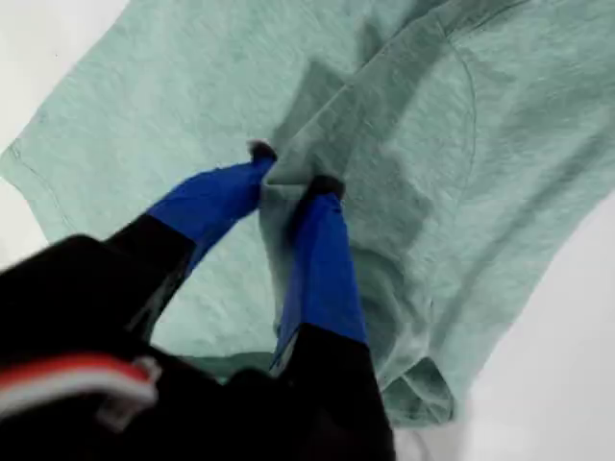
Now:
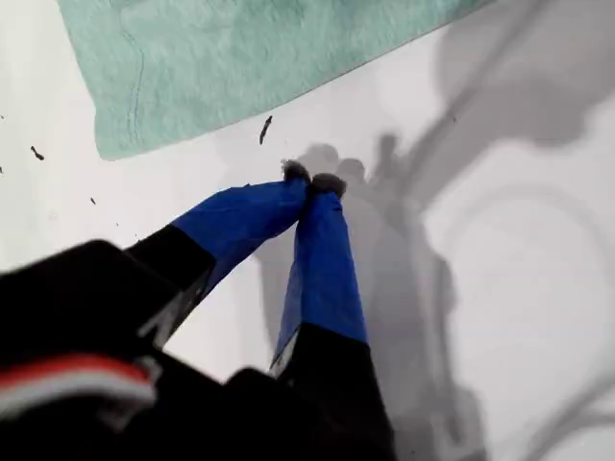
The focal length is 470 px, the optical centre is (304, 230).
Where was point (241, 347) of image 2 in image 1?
out of view
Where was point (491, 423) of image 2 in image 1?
out of view
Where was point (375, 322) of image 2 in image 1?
out of view
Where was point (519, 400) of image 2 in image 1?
out of view
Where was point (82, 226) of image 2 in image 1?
out of view
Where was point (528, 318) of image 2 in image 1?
out of view
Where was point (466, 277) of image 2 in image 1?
out of view
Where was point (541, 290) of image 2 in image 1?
out of view
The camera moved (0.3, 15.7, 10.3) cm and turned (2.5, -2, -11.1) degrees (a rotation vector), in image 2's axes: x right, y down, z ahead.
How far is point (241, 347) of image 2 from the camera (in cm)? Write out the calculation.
Same point in image 1: out of view, so can't triangulate
Estimated depth ~ 20.6 cm
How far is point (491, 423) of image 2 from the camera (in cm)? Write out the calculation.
Same point in image 1: out of view, so can't triangulate
Estimated depth ~ 17.4 cm
